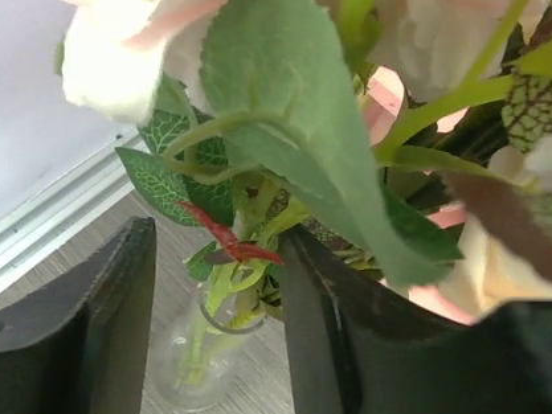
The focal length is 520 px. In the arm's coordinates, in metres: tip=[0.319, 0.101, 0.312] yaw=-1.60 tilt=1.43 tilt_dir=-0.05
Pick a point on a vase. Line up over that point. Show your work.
Vase: pixel (192, 384)
Where the gripper would land: (153, 395)
Error right in the picture ≈ 0.027 m
Error up in the picture ≈ 0.006 m
Picture right, in the arm's axes = (cos(yaw), sin(yaw)) = (cos(-1.60), sin(-1.60)) = (-0.029, -1.000)
Picture up, in the arm's axes = (-sin(yaw), cos(yaw)) = (1.000, -0.029)
Move = error right × picture right + error up × picture up = 0.027 × (-0.029, -1.000) + 0.006 × (1.000, -0.029) = (0.005, -0.027) m
Goal = tip + move = (0.319, 0.101) + (0.005, -0.027) = (0.324, 0.074) m
Distance to move = √(0.005² + (-0.027)²) = 0.027 m
Lined up before the move (within 0.02 m)? 0.027 ≥ 0.02, so no
